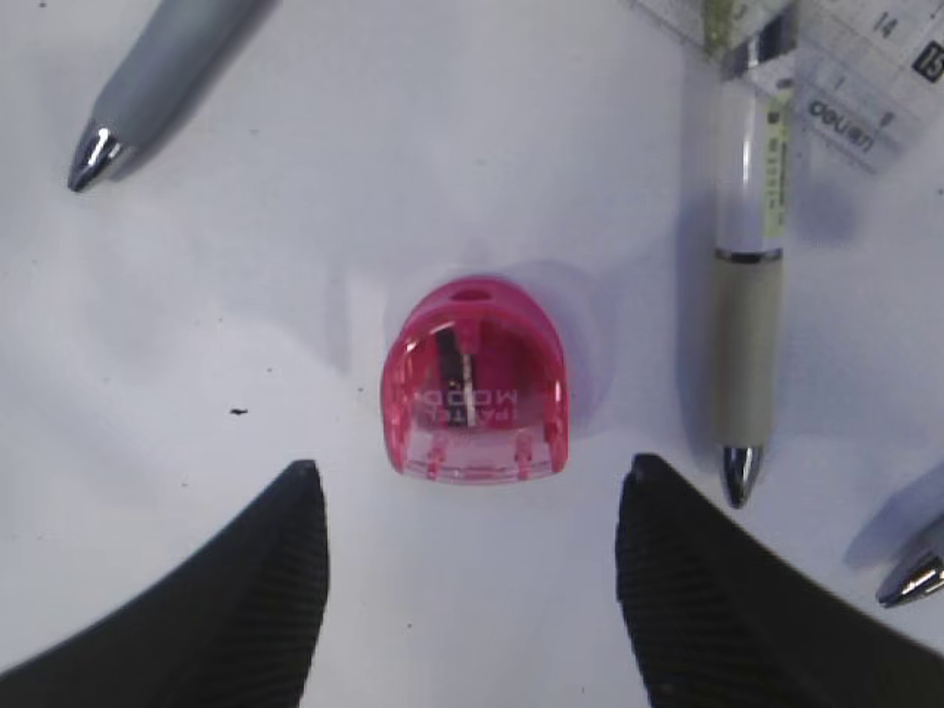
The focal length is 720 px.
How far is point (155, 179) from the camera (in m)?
0.148
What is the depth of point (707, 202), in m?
0.138
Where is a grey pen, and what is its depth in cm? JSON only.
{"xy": [188, 33], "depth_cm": 12.9}
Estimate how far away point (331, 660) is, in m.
0.189
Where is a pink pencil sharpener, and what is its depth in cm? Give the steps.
Location: (474, 387)
Endpoints: (474, 278), (474, 483)
Apparent span = 483 - 278 = 205 px
Physical span ≈ 4.1 cm
Depth = focal length * physical span / apparent span = 720 * 4.1 / 205 = 14.4 cm
